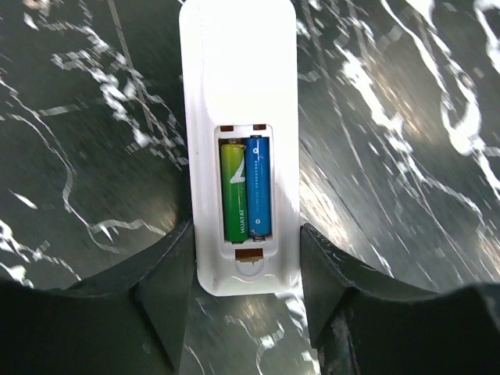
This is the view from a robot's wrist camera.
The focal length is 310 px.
1. Tell me the move, in the camera's own directions (left/right, up/down, forward/back), that brings the green battery at pixel [233, 150] to where the blue battery at pixel [258, 164] is.
1.1 cm to the right, 0.6 cm down, 0.1 cm forward
2. Would the robot find the green battery at pixel [233, 150] too wide for its fingers, which open to 2.4 cm? Answer yes or no.
no
